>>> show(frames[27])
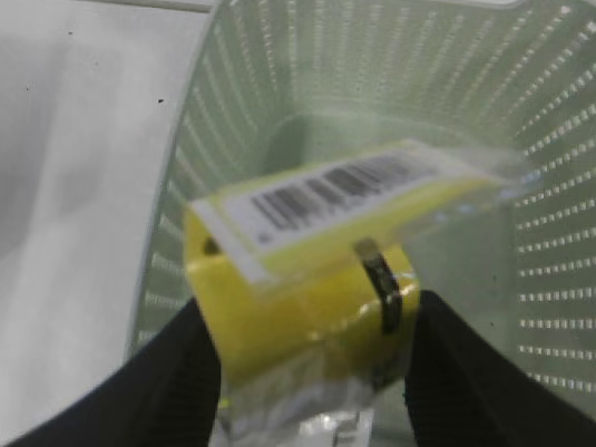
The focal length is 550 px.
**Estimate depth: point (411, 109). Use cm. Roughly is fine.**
25

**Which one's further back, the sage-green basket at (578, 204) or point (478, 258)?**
point (478, 258)

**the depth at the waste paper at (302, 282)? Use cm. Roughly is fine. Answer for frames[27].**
9

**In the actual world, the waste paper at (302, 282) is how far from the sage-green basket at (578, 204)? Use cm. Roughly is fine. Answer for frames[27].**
15

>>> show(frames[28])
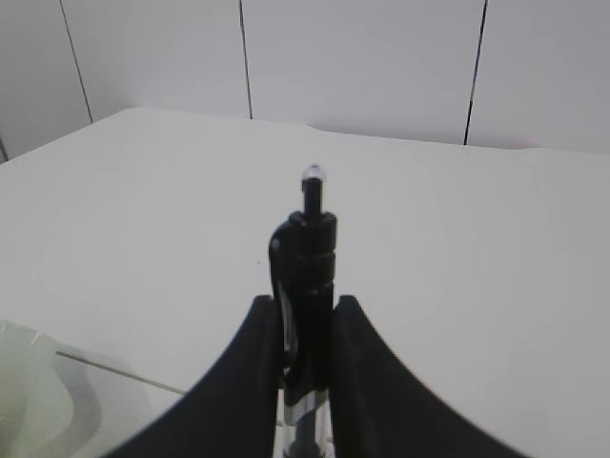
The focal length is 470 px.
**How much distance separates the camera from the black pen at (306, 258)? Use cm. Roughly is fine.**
11

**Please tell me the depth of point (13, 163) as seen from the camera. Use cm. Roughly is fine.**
79

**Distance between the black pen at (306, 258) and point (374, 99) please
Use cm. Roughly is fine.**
78

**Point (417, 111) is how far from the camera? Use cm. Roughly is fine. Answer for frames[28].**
82

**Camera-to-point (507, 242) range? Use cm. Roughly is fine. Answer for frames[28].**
52

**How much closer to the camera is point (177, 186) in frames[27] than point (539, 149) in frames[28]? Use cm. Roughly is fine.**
58

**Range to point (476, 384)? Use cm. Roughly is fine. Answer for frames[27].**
8

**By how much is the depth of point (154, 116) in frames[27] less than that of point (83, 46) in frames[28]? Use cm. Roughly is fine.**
78

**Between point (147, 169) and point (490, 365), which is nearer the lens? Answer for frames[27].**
point (490, 365)

